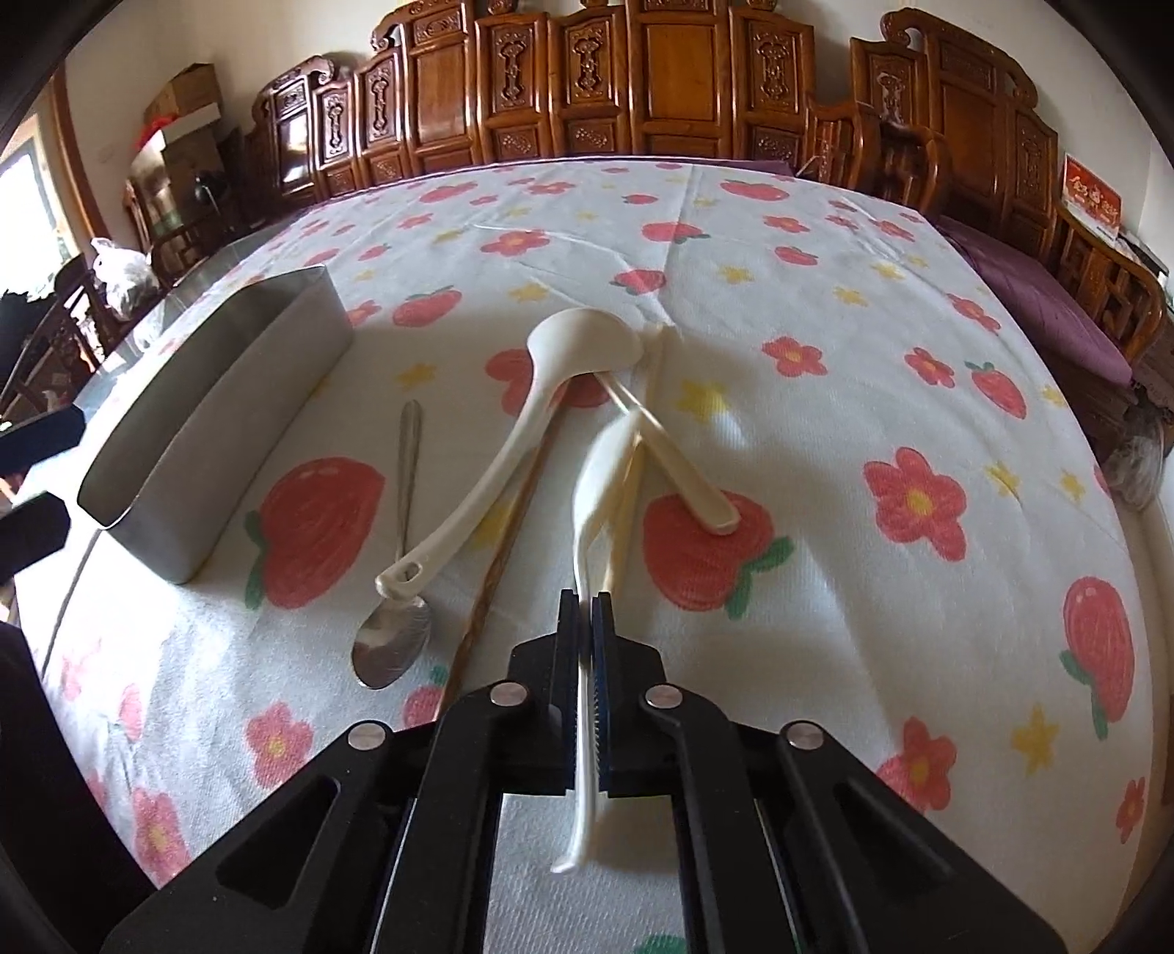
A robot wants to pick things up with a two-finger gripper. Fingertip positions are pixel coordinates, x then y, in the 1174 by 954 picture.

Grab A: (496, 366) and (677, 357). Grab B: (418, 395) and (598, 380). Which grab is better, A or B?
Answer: A

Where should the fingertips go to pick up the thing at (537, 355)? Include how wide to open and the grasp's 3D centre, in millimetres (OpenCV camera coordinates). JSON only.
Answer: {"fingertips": [[519, 355], [652, 420]], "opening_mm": 79, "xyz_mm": [-2, -50, 197]}

